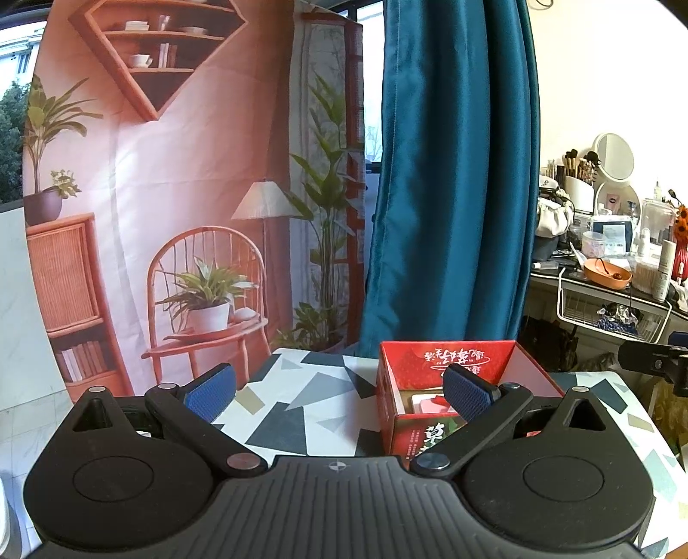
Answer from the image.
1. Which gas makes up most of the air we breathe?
Nitrogen
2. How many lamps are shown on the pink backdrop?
One
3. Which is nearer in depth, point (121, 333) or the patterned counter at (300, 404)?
The patterned counter at (300, 404).
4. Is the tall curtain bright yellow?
No, it's blue.
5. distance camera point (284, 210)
Around 108.0 centimeters.
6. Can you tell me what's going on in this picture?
A black robot gripper with blue pads reaches toward an open red box on a geometric-patterned surface, with a printed pink room backdrop, a blue curtain and a cluttered shelf of toiletries behind it.
